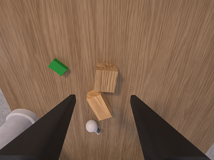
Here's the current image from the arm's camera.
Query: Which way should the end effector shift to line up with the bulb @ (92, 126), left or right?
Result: Left, as far as I can tell.
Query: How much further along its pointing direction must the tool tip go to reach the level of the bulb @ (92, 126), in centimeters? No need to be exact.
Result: 11cm or so.
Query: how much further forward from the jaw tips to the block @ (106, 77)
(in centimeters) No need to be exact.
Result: About 10cm.
